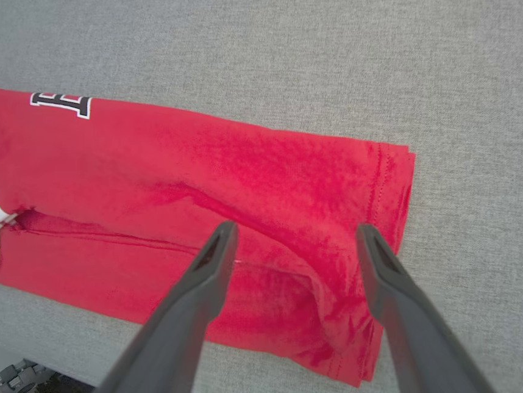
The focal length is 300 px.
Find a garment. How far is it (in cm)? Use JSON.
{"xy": [119, 176], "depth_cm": 21.5}
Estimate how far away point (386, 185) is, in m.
0.172
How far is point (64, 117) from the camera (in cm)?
22.9
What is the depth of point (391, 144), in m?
0.175
